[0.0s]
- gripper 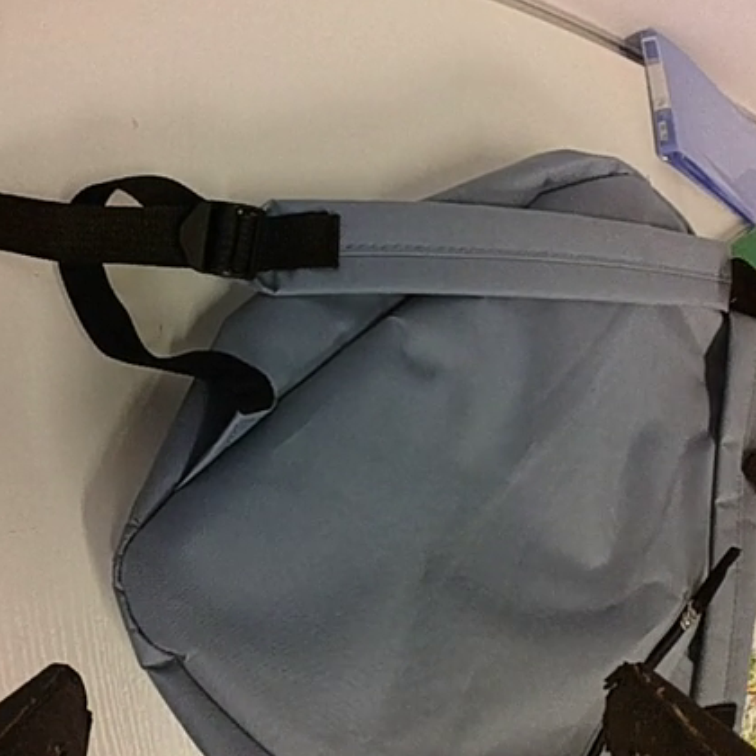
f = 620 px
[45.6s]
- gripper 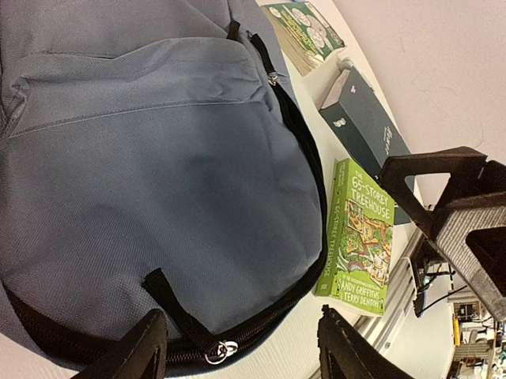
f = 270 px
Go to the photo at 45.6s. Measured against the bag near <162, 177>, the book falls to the right in the image.
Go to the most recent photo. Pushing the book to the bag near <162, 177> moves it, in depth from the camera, closer
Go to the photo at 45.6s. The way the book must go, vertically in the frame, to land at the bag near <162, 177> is up.
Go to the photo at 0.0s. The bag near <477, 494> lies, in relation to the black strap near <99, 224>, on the right side of it in the image.
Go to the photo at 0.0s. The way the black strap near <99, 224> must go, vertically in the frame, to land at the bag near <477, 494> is down.
